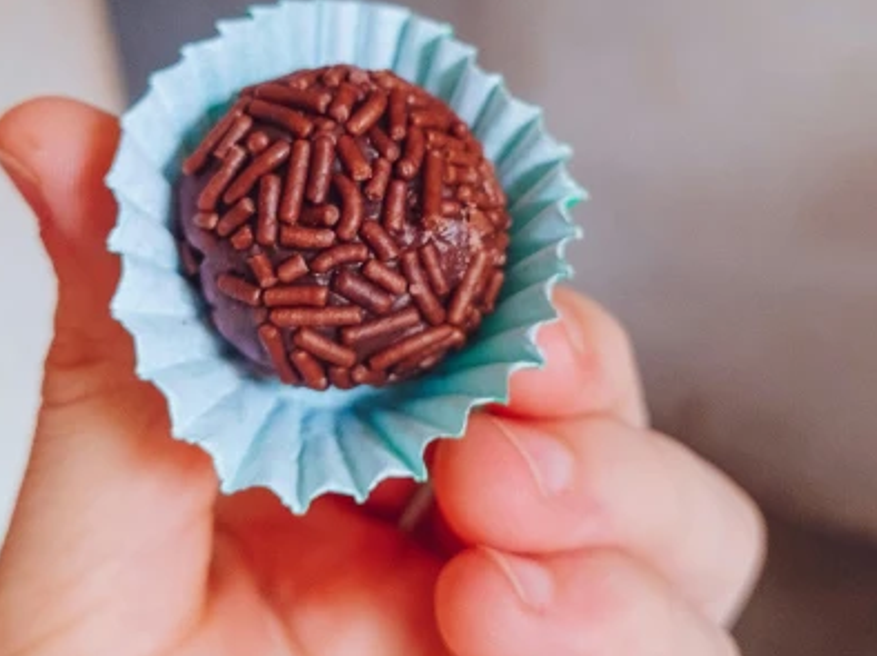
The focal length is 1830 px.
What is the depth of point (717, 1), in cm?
21.9
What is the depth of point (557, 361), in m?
0.17
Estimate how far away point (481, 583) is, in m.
0.16
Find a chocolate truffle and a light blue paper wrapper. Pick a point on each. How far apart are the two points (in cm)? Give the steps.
Chocolate truffle: at (341, 230), depth ~ 15.5 cm
Light blue paper wrapper: at (179, 310), depth ~ 16.3 cm
Difference in the image plane ~ 1.6 cm
Depth difference = 16.3 - 15.5 = 0.8 cm
Straight-line distance = sqrt(difference in the image plane**2 + depth difference**2) = sqrt(1.6**2 + 0.8**2) = 1.8 cm
